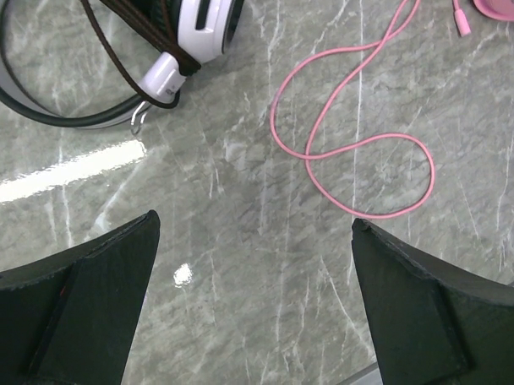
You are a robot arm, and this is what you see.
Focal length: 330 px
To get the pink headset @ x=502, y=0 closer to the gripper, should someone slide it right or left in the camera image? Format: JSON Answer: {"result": "left"}
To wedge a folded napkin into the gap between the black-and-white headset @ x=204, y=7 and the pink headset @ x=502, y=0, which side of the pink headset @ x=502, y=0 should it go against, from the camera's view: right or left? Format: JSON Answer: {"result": "left"}
